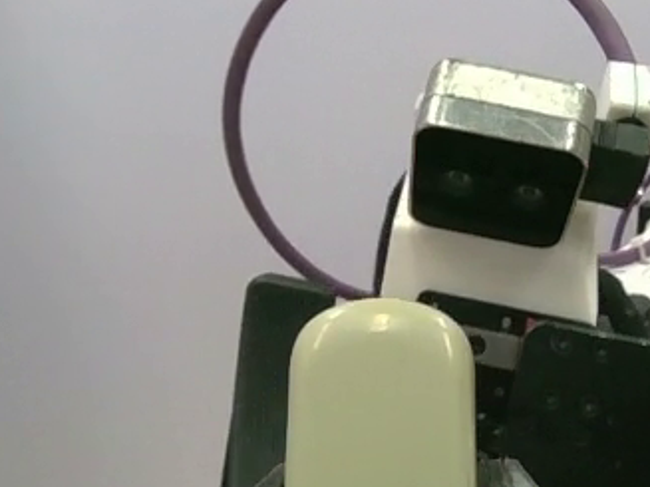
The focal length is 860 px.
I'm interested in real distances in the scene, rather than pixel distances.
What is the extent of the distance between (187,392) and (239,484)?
65.4 centimetres

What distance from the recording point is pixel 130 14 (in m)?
0.826

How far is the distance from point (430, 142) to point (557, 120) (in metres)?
0.031

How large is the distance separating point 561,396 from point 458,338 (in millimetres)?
104

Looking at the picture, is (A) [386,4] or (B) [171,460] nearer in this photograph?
(A) [386,4]

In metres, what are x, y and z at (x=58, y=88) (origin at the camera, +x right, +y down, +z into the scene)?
(-0.241, -0.140, 0.848)

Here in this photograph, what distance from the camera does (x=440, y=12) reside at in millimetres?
758

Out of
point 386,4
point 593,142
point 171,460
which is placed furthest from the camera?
point 171,460

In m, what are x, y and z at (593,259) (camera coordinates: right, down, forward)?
(0.074, 0.004, 0.228)

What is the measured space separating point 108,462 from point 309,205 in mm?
329

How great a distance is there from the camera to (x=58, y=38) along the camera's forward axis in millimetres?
844

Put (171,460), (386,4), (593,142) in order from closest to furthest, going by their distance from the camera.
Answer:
1. (593,142)
2. (386,4)
3. (171,460)

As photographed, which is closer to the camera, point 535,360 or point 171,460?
point 535,360

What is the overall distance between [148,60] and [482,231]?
651 mm

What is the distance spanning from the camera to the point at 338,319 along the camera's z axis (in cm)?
12.3

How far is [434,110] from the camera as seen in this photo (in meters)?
0.205

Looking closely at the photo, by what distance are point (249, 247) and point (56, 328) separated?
0.213 meters

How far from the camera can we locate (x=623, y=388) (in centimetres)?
20.9

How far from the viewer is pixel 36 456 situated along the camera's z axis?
0.886 m

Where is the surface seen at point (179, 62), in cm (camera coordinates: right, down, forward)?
(-12.7, -16.0, 81.8)

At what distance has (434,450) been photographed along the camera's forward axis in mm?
116

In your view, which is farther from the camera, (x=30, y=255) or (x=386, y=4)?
(x=30, y=255)

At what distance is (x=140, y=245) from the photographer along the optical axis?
0.841 meters
